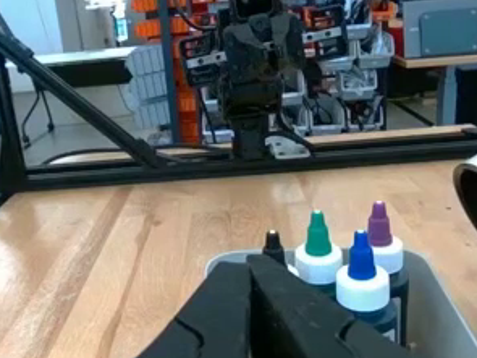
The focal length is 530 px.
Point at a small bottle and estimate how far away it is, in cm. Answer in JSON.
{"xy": [363, 279], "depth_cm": 29.0}
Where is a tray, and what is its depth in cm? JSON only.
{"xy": [442, 340], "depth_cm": 29.5}
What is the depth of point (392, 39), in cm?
221.3
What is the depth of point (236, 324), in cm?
7.4
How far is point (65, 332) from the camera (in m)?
0.428
